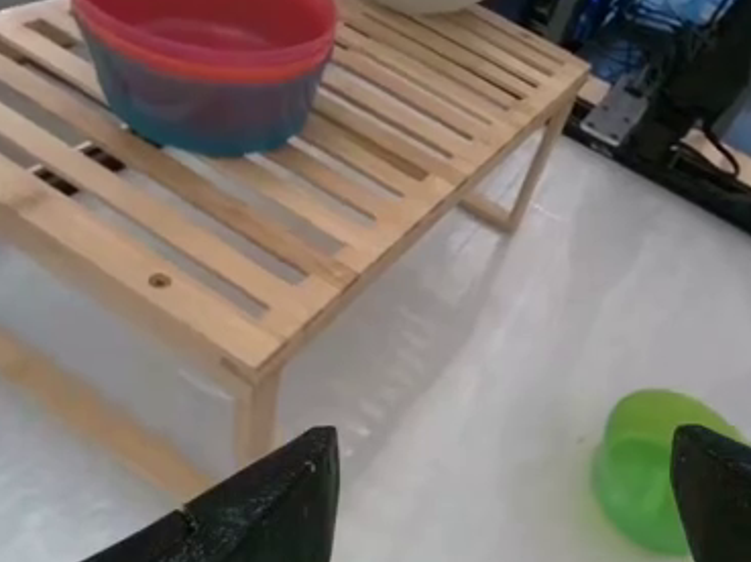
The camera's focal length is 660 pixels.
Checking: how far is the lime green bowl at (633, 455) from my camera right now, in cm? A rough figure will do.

about 46 cm

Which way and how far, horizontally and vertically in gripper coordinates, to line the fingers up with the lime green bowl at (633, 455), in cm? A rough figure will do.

12 cm right, then 17 cm down

